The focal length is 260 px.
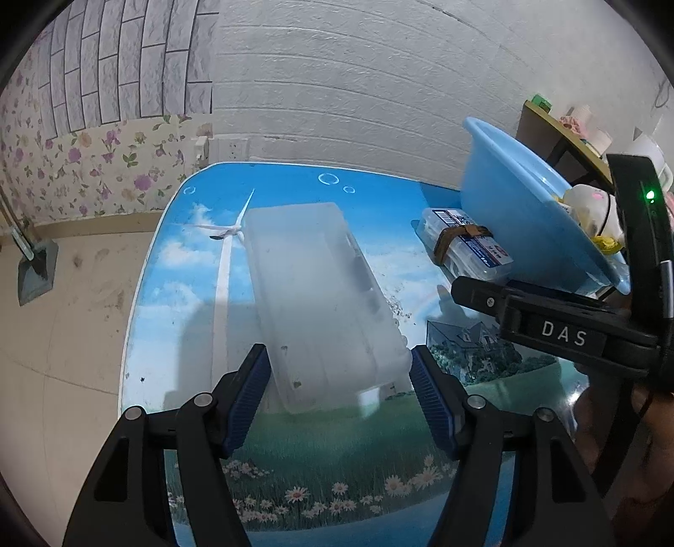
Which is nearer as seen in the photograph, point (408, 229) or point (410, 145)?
point (408, 229)

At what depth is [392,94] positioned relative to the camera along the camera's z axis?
0.526 m

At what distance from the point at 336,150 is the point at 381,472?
0.729 metres

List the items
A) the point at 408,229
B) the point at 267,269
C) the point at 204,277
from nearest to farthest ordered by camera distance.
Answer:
the point at 267,269
the point at 204,277
the point at 408,229

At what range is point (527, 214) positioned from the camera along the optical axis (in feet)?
0.492

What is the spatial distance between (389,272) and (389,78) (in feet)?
1.955

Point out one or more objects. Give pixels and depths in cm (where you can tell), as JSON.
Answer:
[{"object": "frosted box", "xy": [320, 295], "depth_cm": 11.6}, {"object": "clear labelled box", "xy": [464, 240]}, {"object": "blue basin", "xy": [506, 202], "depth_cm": 16.6}, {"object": "desk", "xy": [177, 295], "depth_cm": 13.0}]

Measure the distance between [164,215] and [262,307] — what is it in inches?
5.07

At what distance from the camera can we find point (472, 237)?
6.98 inches

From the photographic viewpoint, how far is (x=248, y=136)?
1.904 ft

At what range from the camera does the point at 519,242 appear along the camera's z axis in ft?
0.553

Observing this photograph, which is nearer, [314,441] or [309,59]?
[314,441]

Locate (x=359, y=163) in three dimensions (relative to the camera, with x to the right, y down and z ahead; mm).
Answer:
(64, -351, 709)

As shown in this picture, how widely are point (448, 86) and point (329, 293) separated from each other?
0.721 m

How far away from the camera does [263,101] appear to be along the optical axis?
0.503 m

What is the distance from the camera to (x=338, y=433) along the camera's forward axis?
10.9cm

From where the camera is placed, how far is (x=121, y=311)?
1.924ft

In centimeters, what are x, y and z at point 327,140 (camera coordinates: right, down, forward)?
(-3.0, -38.5, 63.1)
